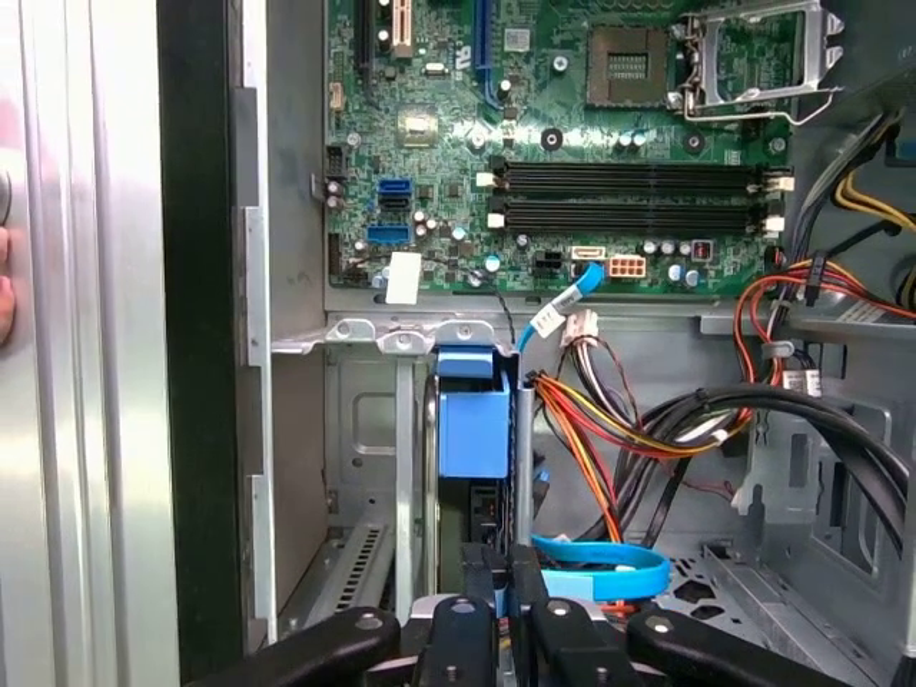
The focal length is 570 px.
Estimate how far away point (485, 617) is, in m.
0.110
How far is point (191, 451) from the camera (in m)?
0.157
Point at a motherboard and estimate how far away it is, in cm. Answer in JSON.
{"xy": [513, 143], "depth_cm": 30.1}
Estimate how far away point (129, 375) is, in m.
0.333
